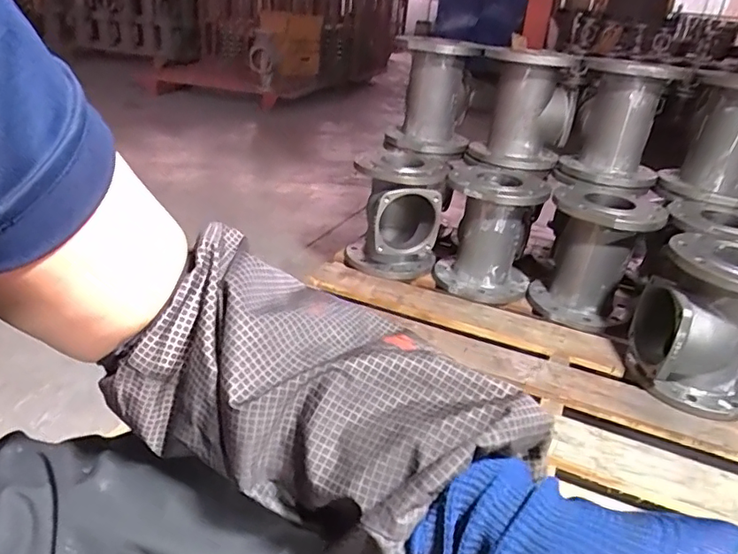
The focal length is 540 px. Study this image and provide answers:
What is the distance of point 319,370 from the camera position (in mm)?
240

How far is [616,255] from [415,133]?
0.52m

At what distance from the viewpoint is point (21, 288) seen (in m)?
0.23

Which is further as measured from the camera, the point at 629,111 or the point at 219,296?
the point at 629,111

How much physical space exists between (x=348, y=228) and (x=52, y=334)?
1556 millimetres

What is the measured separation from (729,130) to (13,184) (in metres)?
1.29

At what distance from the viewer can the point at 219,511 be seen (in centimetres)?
28.3

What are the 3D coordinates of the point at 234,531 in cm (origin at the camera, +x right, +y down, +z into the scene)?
(-6.9, 13.1, 27.7)

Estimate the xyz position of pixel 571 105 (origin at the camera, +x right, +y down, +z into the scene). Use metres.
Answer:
(0.428, -0.362, 1.140)

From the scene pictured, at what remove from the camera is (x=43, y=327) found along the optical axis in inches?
10.01

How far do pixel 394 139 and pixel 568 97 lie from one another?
0.41 metres

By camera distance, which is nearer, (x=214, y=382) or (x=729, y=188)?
(x=214, y=382)

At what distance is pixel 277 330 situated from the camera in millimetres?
268

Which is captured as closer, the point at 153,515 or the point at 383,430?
the point at 383,430

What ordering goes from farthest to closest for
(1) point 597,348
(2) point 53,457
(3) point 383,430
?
(1) point 597,348 → (2) point 53,457 → (3) point 383,430

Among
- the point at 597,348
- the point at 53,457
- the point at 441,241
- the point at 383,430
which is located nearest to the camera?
the point at 383,430

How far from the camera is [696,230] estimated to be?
0.93m

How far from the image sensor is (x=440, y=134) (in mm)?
1284

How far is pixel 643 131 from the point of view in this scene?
3.465ft

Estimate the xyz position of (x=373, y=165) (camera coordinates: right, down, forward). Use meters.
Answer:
(0.010, -0.238, 1.147)

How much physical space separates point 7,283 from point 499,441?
0.21 metres

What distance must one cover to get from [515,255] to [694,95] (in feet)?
5.82

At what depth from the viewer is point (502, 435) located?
8.04 inches
